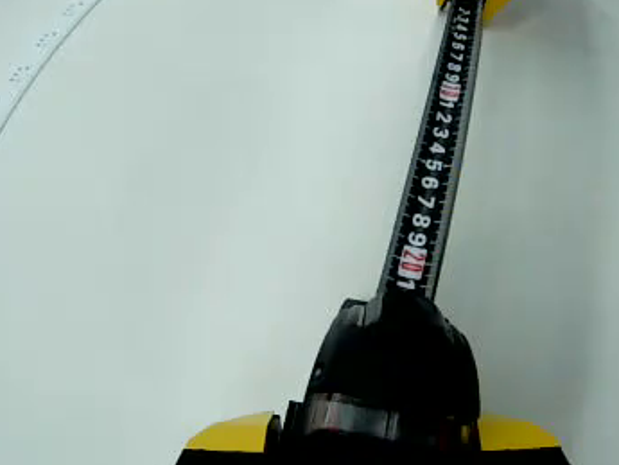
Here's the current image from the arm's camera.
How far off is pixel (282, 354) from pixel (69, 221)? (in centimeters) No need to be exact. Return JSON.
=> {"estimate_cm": 15}
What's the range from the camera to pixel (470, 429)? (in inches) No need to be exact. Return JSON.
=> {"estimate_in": 3}
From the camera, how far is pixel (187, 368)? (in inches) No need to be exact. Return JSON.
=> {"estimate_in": 7}
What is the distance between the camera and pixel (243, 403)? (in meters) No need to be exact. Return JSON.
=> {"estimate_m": 0.16}
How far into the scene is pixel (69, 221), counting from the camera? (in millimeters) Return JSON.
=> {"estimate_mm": 202}
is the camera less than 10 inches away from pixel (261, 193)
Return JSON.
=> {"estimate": true}
